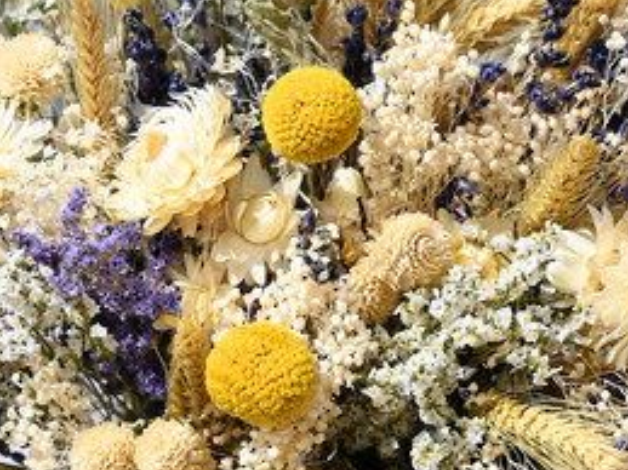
What's the camera depth reading for the purple statice sprig at (112, 294)? A rough figure will do.
Roughly 742 millimeters

Find the distance between the surface at (52, 124) and the camera. A rough figure will do.
Roughly 775 millimeters

The surface at (170, 129) is how far from the camera? A rough figure will do.
Roughly 730 millimeters

How far is the surface at (602, 260) from me, looking through this camera? A rough figure will do.
Roughly 726 millimeters

